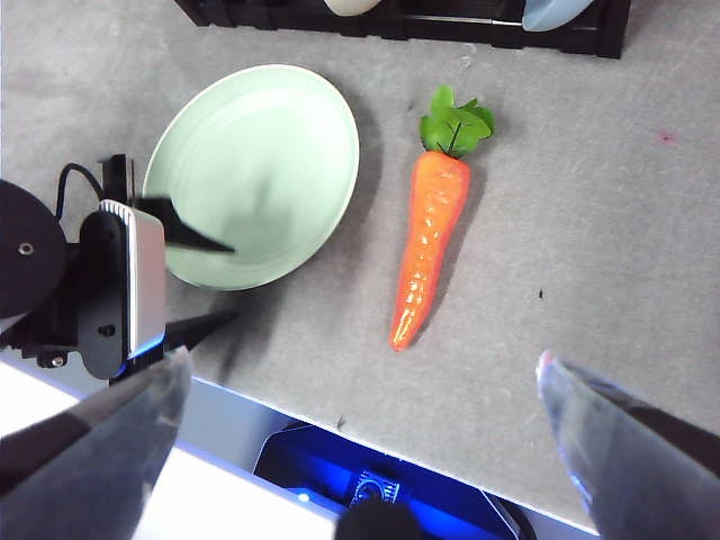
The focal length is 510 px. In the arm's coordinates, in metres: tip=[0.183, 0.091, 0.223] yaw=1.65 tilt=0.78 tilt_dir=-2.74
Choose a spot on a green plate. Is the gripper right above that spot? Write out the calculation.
Green plate: pixel (253, 163)
Where the gripper would land: (465, 423)
Error right in the picture ≈ -0.172 m
Error up in the picture ≈ 0.221 m
Picture right, in the arm's axes = (cos(yaw), sin(yaw)) = (cos(1.65), sin(1.65)) = (-0.079, 0.997)
Picture up, in the arm's axes = (-sin(yaw), cos(yaw)) = (-0.997, -0.079)
Move = error right × picture right + error up × picture up = -0.172 × (-0.079, 0.997) + 0.221 × (-0.997, -0.079) = (-0.207, -0.189) m
New position = tip + move = (0.183, 0.091) + (-0.207, -0.189) = (-0.024, -0.098) m
Length of the move = √((-0.207)² + (-0.189)²) = 0.280 m
Lined up (within 0.02 m)? 0.280 ≥ 0.02, so no
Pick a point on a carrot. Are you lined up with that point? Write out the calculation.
Carrot: pixel (453, 129)
Where the gripper would land: (465, 423)
Error right in the picture ≈ 0.010 m (measured in the arm's xy plane; from this camera angle, the point appears left of the landing spot)
Error up in the picture ≈ 0.186 m
Picture right, in the arm's axes = (cos(yaw), sin(yaw)) = (cos(1.65), sin(1.65)) = (-0.079, 0.997)
Picture up, in the arm's axes = (-sin(yaw), cos(yaw)) = (-0.997, -0.079)
Move = error right × picture right + error up × picture up = 0.010 × (-0.079, 0.997) + 0.186 × (-0.997, -0.079) = (-0.186, -0.005) m
New position = tip + move = (0.183, 0.091) + (-0.186, -0.005) = (-0.003, 0.086) m
Length of the move = √((-0.186)² + (-0.005)²) = 0.186 m
Lined up (within 0.02 m)? 0.186 ≥ 0.02, so no
